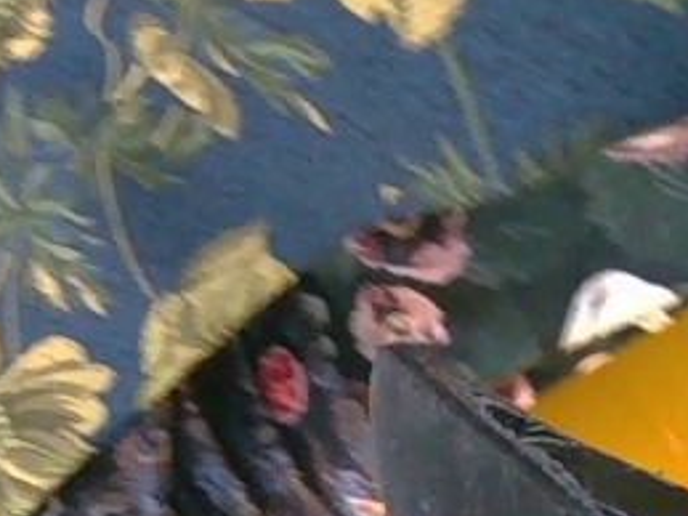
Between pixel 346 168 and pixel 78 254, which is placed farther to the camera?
pixel 78 254

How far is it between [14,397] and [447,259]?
2.82 inches

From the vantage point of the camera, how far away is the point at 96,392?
17.5 centimetres

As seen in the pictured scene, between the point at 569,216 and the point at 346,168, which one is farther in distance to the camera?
the point at 569,216

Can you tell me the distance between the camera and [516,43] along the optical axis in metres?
0.102

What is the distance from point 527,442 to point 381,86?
0.119ft

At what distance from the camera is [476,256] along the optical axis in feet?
0.549

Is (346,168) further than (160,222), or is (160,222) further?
(160,222)

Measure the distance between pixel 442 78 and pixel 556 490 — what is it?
0.037 meters

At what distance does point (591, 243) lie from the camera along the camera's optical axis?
0.160 meters

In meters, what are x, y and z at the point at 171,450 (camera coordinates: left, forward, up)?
(0.028, 0.183, -0.031)

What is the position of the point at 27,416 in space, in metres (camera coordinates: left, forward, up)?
(0.051, 0.180, -0.026)

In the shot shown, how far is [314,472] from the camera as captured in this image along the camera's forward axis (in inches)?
7.18

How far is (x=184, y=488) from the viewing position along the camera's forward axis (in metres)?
0.185

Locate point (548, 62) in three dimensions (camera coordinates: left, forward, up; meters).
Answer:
(-0.016, 0.102, 0.016)

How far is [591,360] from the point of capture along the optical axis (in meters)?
0.188

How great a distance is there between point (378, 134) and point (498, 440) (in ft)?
0.109

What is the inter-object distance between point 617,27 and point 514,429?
3.8 cm

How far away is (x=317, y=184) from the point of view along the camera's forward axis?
14.7 cm

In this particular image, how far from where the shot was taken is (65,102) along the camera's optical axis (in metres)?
0.162

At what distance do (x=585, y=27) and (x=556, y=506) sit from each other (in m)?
0.039
